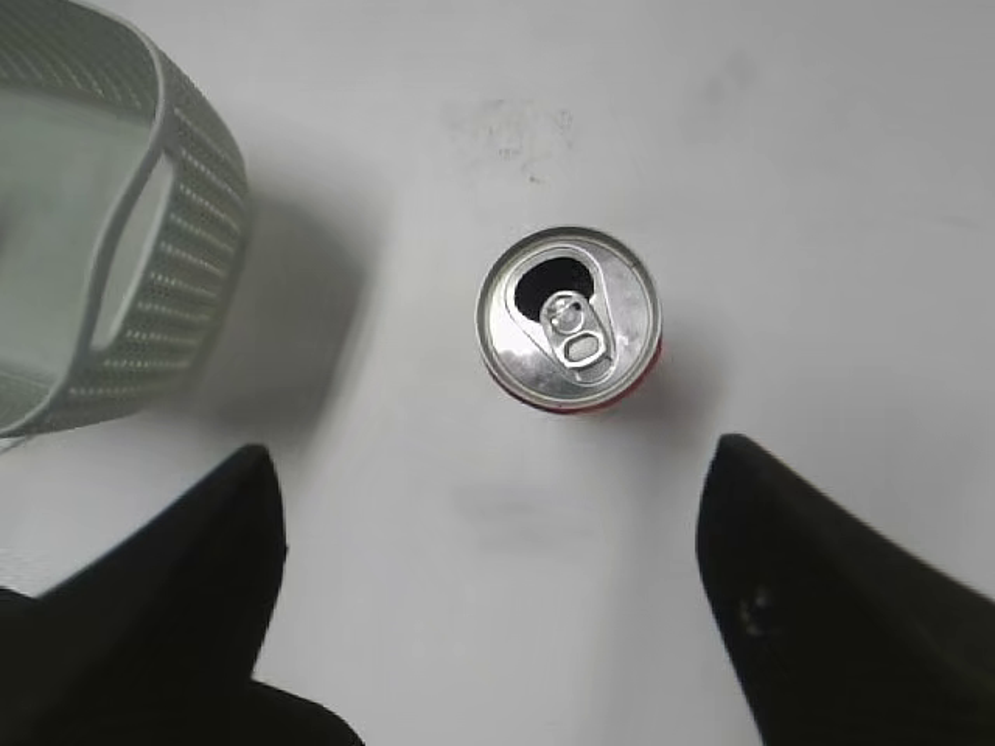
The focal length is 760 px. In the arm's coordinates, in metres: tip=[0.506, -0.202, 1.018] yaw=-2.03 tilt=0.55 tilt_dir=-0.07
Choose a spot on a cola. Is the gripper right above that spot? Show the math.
Cola: pixel (568, 319)
Going straight down, the gripper lands at: (601, 439)
Error right in the picture ~ 0.002 m
Error up in the picture ~ 0.039 m
Picture right, in the arm's axes = (cos(yaw), sin(yaw)) = (cos(-2.03), sin(-2.03)) = (-0.443, -0.896)
Picture up, in the arm's axes = (-sin(yaw), cos(yaw)) = (0.896, -0.443)
Move = error right * picture right + error up * picture up = 0.002 * (-0.443, -0.896) + 0.039 * (0.896, -0.443) = (0.034, -0.019) m
Goal = tip + move = (0.506, -0.202) + (0.034, -0.019) = (0.540, -0.221) m
Distance to move = sqrt(0.034**2 + (-0.019)**2) = 0.039 m
Lined up (within 0.02 m)? 0.039 >= 0.02, so no
